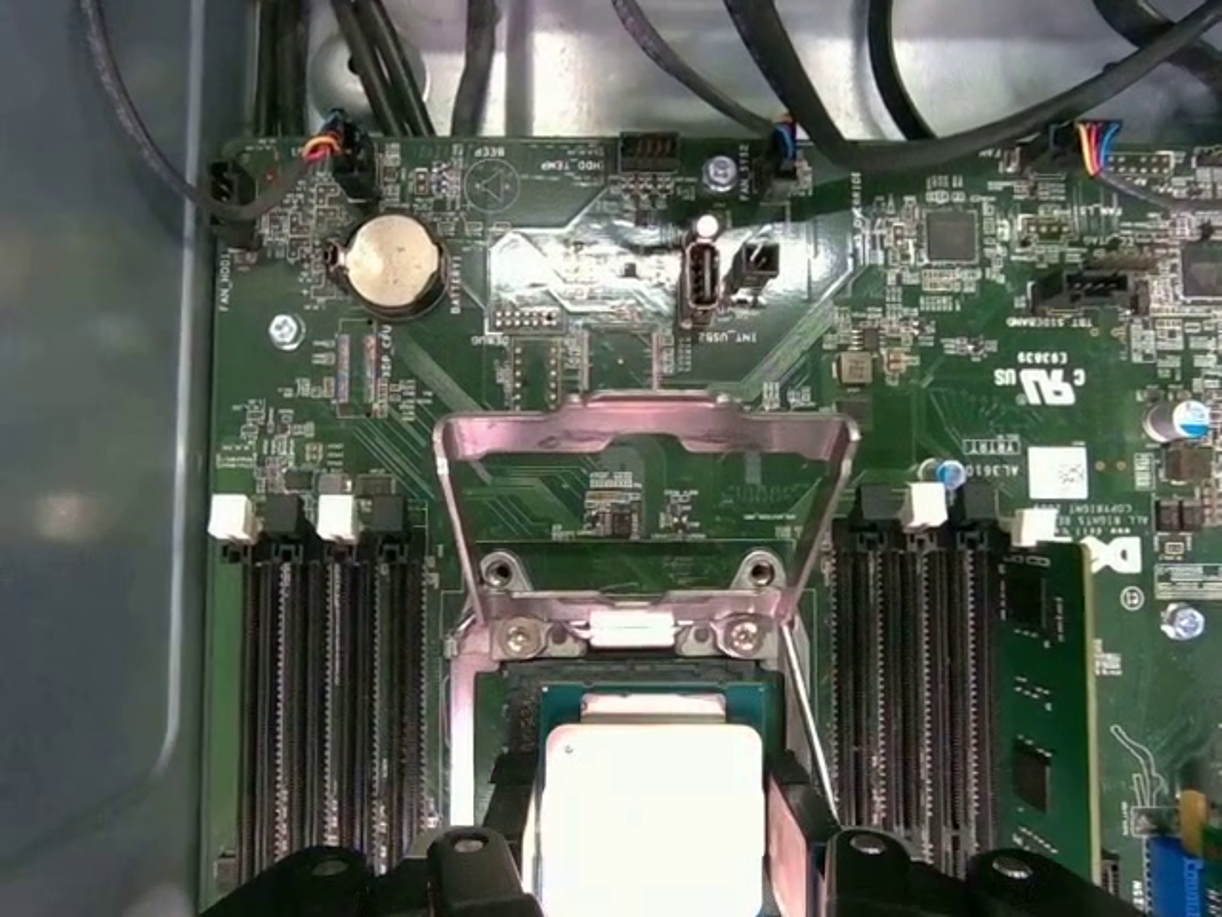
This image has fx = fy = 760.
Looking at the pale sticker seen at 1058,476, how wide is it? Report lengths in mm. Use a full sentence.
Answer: The breadth of the pale sticker seen at 1058,476 is about 13mm.
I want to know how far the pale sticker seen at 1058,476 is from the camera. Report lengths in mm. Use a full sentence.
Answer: From the look of it, the pale sticker seen at 1058,476 is 166mm from the camera.
